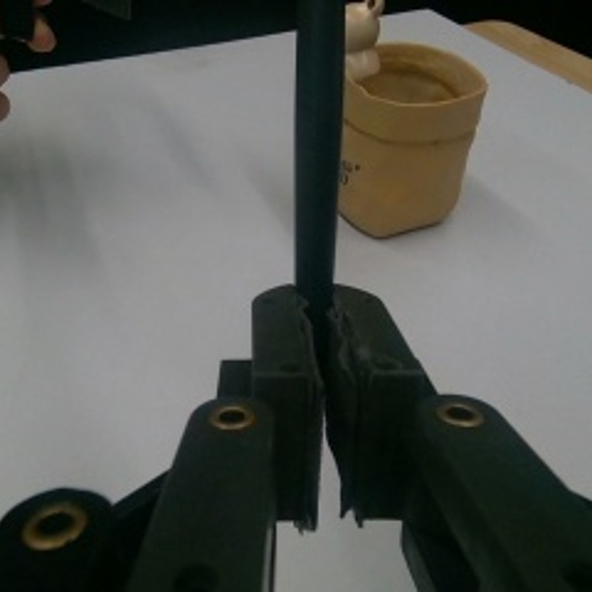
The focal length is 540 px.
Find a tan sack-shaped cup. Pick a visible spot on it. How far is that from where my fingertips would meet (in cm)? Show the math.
Where the fingertips would meet: pixel (307, 337), depth ≈ 11.2 cm
Tan sack-shaped cup: pixel (383, 173), depth ≈ 26.3 cm
Forward = object depth - fingertip depth = 26.3 - 11.2 = 15.1 cm
Right of the fingertips ≈ 5.0 cm
Down from the fingertips ≈ -6.9 cm
Distance = √(forward² + right² + down²) = √(15.1² + 5.0² + (-6.9)²) = 17.3 cm
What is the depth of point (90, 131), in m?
0.382
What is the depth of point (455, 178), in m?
0.274
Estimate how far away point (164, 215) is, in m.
0.308
